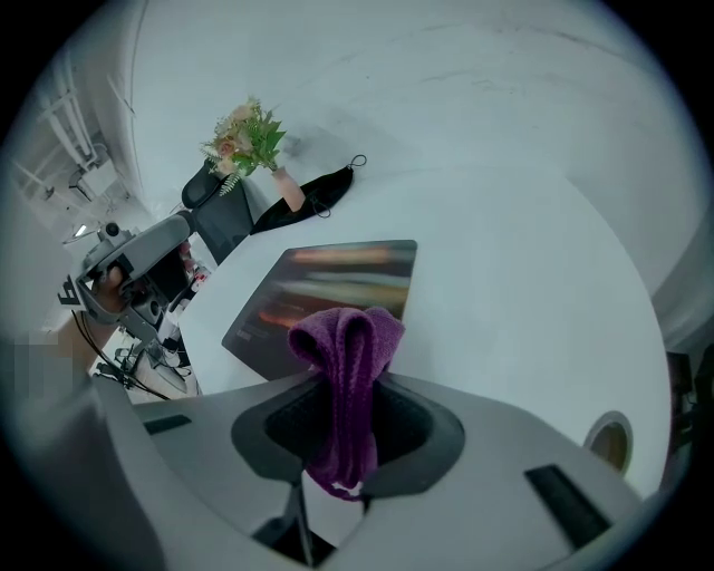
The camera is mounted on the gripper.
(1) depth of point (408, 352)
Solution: It's roughly 125 millimetres from the lens.
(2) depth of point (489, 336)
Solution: It's roughly 108 millimetres from the lens.
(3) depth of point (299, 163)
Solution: It's roughly 469 millimetres from the lens.
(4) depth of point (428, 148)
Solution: It's roughly 309 millimetres from the lens.
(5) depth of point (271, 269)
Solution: It's roughly 286 millimetres from the lens.
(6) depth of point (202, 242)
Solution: It's roughly 1050 millimetres from the lens.
